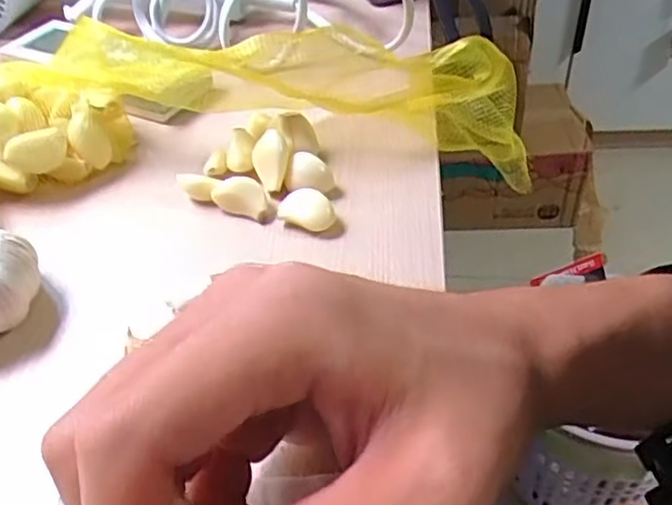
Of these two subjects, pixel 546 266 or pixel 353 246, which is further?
pixel 546 266

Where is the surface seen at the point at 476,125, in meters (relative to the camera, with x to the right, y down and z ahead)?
(0.069, -0.062, 0.336)

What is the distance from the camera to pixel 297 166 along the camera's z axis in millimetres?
294

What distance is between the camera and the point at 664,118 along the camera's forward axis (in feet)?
5.506

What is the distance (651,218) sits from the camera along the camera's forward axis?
1582mm

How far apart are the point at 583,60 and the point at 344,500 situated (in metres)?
1.653

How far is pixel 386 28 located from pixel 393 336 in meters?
0.332

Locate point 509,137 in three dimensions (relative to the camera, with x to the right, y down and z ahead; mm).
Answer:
(84, -56, 332)

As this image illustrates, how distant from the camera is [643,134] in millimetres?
1679

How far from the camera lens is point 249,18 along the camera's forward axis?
0.438m

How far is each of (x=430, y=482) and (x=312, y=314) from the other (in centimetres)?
3.9

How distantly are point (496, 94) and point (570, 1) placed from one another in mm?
1432

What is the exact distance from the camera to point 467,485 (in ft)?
0.432

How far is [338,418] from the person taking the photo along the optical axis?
0.140 meters

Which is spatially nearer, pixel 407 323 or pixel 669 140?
pixel 407 323

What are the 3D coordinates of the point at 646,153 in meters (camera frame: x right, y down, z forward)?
(0.740, -0.235, 1.652)

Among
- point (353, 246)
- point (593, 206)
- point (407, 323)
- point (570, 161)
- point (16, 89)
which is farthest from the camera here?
point (593, 206)

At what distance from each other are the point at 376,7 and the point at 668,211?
54.12 inches

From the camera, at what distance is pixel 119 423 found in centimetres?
11.8

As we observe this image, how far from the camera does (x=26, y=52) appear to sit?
37.5 cm

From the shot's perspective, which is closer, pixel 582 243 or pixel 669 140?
pixel 582 243

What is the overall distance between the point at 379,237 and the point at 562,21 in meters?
1.510

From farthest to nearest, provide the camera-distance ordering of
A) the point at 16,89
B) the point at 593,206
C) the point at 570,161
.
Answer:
1. the point at 593,206
2. the point at 570,161
3. the point at 16,89
